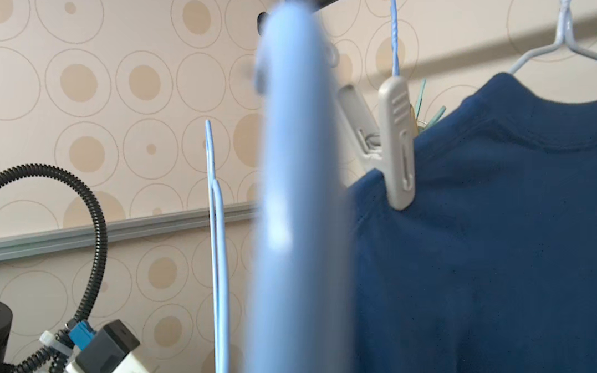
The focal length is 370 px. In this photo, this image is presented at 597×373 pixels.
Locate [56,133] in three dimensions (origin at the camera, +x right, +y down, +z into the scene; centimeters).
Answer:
(-39.4, -8.1, 54.4)

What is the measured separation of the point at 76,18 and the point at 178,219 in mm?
358

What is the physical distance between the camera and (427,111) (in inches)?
23.96

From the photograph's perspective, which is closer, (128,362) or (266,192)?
(266,192)

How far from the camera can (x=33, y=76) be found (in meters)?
0.519

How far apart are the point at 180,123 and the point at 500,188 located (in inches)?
22.51

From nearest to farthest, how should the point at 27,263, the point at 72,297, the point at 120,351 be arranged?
1. the point at 120,351
2. the point at 27,263
3. the point at 72,297

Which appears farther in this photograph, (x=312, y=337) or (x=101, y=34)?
(x=101, y=34)

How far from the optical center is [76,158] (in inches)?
22.25

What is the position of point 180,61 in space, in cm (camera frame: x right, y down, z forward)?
(-22.0, -21.6, 66.8)

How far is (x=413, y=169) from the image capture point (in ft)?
0.586

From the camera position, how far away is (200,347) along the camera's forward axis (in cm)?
73.0

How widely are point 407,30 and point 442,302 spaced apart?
0.516m

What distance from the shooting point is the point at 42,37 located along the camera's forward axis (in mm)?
524

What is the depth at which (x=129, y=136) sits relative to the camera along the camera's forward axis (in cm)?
61.8

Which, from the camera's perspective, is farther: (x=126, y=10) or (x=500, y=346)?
(x=126, y=10)

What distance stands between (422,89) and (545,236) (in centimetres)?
40.8

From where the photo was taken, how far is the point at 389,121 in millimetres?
162

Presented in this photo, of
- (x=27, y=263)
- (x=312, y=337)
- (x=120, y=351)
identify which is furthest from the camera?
(x=27, y=263)

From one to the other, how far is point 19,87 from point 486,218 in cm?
62.4

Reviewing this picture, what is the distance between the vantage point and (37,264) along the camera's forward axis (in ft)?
1.755

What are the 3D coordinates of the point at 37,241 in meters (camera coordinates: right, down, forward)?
(-0.413, 0.081, 0.518)

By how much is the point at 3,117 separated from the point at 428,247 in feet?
2.002
